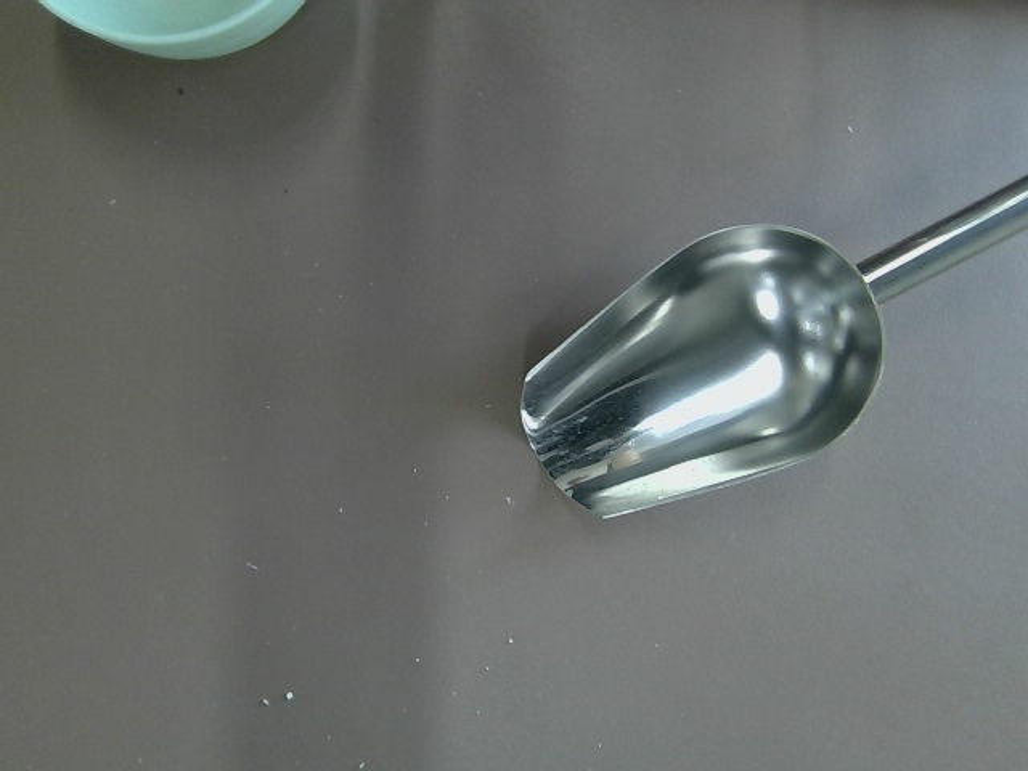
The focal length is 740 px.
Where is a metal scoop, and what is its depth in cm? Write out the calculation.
Position in the image: (707, 370)
Endpoints: (751, 225), (820, 448)
Apparent size = √((820 - 751)² + (448 - 225)²) = 233 px
Actual size ≈ 9.3 cm
Distance from the camera = focal length · actual size / apparent size = 740 · 9.3 / 233 = 29.5 cm
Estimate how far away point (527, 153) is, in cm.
33.2
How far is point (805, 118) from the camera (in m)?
0.33
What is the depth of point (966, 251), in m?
0.28
